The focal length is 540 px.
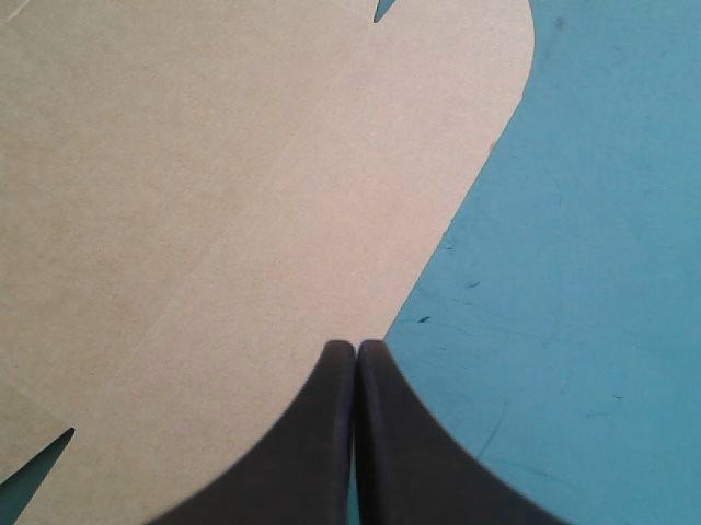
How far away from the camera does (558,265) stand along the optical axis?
292 millimetres

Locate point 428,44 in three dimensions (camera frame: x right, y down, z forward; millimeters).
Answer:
(49, -119, 334)

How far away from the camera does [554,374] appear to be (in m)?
0.274

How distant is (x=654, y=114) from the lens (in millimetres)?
325

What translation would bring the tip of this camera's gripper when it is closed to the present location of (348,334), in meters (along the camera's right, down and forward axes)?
(-0.002, 0.017, 0.152)

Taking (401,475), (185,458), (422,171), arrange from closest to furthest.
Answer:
(401,475)
(185,458)
(422,171)

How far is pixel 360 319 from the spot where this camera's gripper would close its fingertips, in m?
0.155

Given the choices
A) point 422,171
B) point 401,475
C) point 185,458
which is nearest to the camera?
point 401,475

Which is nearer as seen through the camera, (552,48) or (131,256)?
(131,256)

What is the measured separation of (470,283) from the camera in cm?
28.6

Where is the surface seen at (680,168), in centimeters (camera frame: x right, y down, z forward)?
(19.1, -3.9, 31.5)

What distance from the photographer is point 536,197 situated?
0.998 feet

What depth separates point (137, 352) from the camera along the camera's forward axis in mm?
266

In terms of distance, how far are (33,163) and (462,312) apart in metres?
0.243

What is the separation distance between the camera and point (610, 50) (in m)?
0.339

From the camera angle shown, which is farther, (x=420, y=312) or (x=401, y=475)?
(x=420, y=312)

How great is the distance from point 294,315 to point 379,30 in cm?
18.4

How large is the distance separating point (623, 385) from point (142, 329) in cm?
24.2

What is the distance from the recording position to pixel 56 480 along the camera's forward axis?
24.6 cm

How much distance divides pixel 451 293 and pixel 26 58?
0.907 ft

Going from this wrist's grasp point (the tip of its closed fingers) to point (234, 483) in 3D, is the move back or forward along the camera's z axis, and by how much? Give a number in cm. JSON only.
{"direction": "back", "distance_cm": 5.5}

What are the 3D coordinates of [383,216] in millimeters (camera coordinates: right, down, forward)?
(19, -12, 296)

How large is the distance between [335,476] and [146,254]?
238mm

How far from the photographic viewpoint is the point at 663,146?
1.046 feet

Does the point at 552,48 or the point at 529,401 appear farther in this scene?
the point at 552,48

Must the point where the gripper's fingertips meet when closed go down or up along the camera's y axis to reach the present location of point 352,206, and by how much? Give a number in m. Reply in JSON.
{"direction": "up", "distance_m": 0.049}

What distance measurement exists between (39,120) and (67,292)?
102 mm
